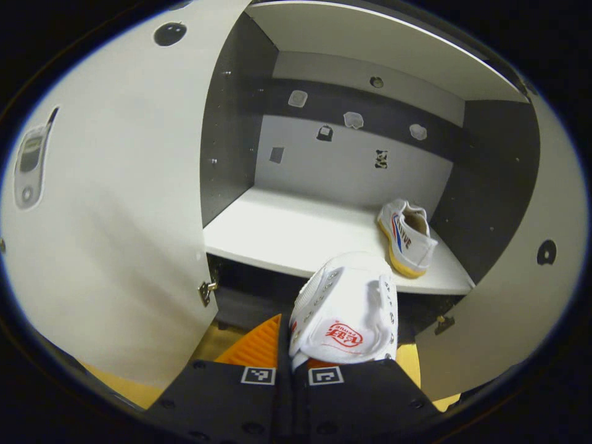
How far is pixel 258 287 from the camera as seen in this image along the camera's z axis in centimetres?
43.0

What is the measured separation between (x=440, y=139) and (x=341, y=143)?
261mm

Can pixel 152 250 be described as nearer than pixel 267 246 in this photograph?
Yes

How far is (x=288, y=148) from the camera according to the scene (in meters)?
0.425

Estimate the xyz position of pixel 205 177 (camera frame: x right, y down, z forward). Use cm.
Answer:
(-12.7, -7.1, 25.2)

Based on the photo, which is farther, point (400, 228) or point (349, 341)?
point (400, 228)

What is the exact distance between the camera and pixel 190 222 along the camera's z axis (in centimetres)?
21.6

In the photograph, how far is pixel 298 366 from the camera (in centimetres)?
7.6

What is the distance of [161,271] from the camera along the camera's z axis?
0.560 feet

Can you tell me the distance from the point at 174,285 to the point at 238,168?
0.867ft

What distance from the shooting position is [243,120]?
11.81 inches

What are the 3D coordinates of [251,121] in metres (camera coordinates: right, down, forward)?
(-0.086, -0.226, 0.336)

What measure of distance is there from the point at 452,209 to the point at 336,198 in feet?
0.982

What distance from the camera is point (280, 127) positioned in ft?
1.310

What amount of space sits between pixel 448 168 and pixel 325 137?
332 mm

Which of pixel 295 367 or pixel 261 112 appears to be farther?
pixel 261 112

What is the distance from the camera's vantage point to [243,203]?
0.410 metres

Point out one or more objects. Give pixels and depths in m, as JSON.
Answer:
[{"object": "shelf", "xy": [280, 232], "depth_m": 0.340}, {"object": "held shoe", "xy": [345, 315], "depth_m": 0.108}]
